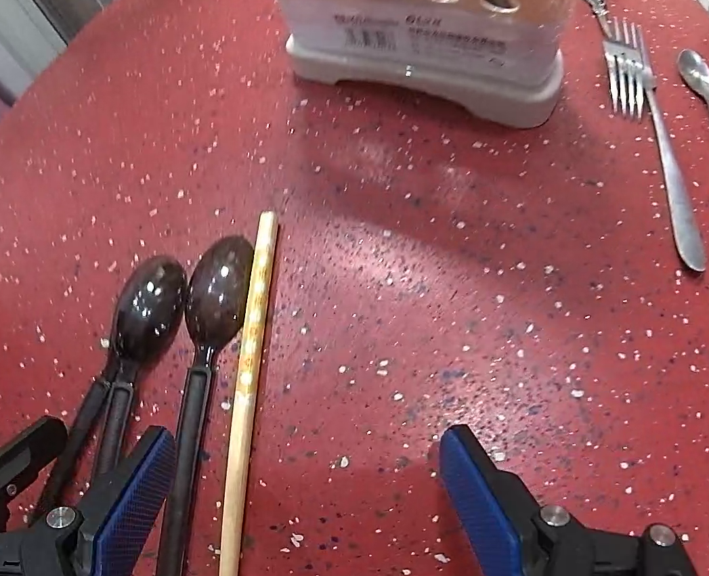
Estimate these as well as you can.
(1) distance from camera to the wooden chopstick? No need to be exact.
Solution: around 141 mm
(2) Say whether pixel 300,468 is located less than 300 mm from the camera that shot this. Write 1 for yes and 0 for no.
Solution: 1
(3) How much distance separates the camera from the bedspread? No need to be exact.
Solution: bedspread not visible
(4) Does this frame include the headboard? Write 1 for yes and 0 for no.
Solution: 0
